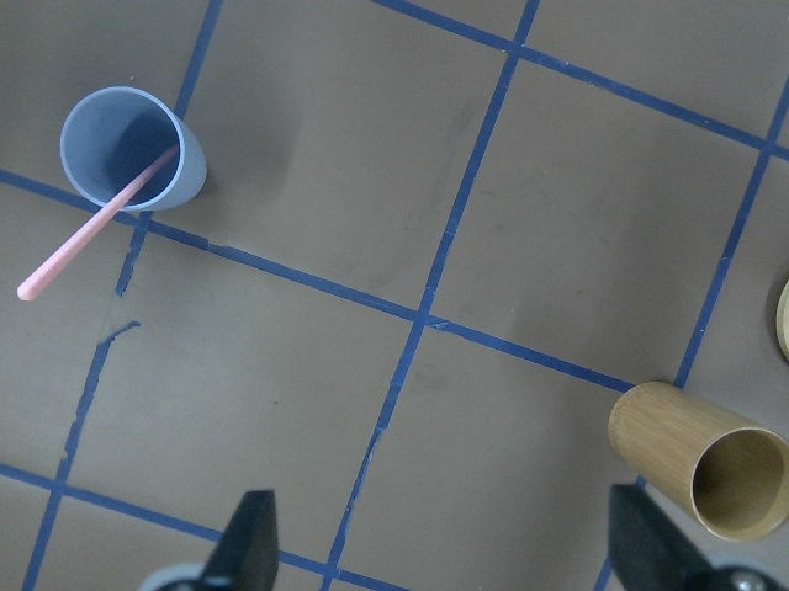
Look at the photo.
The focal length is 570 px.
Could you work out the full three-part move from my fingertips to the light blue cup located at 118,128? Shift 0.217 metres to the left, 0.151 metres up and 0.278 metres forward.
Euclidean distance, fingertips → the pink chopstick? Something like 0.266 metres.
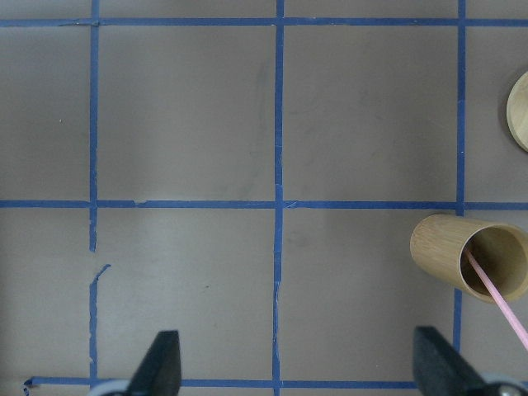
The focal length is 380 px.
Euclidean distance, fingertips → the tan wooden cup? Something like 0.366 metres.
